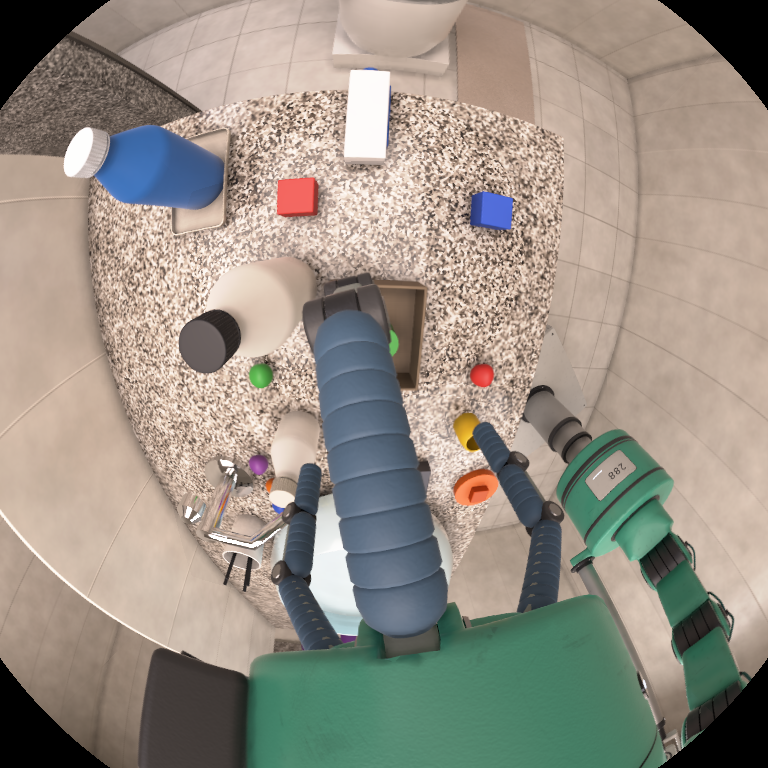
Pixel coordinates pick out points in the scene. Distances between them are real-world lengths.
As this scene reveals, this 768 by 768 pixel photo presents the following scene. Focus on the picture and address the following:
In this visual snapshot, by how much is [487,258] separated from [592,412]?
1.91 m

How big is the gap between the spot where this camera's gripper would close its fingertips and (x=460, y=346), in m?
0.28

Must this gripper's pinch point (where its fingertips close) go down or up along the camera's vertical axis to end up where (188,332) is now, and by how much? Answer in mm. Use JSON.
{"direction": "up", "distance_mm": 47}

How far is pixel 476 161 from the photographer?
0.29 meters

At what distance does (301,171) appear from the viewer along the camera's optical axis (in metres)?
0.29

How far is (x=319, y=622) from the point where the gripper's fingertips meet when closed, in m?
0.12

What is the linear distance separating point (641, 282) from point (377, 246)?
179.5cm

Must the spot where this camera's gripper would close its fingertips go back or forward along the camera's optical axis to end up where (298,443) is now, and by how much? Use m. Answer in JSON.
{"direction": "forward", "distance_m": 0.206}

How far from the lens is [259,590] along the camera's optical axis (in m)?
0.79

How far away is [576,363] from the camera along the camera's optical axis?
1.46 metres

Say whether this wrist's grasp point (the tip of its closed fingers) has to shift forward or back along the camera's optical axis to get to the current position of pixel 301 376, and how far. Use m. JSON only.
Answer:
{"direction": "forward", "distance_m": 0.247}

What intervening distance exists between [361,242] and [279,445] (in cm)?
29.9

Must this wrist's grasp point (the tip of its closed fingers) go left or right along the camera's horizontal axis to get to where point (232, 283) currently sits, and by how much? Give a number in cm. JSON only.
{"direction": "left", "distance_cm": 11.8}

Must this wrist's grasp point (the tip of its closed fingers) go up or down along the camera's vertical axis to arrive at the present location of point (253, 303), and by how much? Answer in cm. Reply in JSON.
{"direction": "up", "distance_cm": 7.5}

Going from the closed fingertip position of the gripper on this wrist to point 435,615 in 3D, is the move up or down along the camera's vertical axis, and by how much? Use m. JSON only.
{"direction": "down", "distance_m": 0.020}

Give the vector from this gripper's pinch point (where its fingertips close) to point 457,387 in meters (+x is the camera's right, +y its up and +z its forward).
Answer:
(0.120, 0.010, 0.281)

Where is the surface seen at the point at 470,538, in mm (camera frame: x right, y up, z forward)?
(242, -432, 690)

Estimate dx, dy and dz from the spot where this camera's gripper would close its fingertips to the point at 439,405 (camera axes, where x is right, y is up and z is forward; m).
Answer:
(0.092, -0.020, 0.294)

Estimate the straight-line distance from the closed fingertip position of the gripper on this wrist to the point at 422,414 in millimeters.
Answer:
308

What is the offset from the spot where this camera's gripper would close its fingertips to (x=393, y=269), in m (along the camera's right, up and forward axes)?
(0.012, 0.170, 0.187)
